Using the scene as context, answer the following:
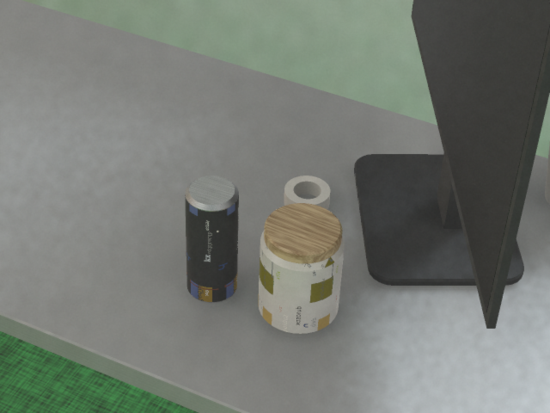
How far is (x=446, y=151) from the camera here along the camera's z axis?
4.004ft

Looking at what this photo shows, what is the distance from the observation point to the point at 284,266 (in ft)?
3.622

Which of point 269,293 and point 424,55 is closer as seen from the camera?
point 269,293

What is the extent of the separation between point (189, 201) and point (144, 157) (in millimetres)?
277

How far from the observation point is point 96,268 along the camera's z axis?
1228mm

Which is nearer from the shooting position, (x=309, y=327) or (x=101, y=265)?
(x=309, y=327)

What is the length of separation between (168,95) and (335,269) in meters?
0.456

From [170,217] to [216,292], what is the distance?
0.492 feet

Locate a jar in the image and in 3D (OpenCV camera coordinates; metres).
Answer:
(300, 268), at (0.024, 0.059, 1.101)

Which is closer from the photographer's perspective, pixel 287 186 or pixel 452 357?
pixel 452 357

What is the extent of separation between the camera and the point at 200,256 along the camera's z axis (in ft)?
3.771

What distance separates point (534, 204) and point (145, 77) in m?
0.530

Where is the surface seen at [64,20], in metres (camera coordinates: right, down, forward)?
(-0.295, -0.261, 1.606)

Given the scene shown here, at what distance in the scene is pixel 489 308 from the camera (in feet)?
3.366

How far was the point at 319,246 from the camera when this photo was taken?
109.9 cm

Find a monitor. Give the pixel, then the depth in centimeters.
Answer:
(481, 146), 105.5 centimeters

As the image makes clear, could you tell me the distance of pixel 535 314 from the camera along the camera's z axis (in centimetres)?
119.8

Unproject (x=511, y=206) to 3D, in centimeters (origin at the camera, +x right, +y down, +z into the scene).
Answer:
(19.6, 0.0, 94.9)

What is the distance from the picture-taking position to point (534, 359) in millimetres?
1150
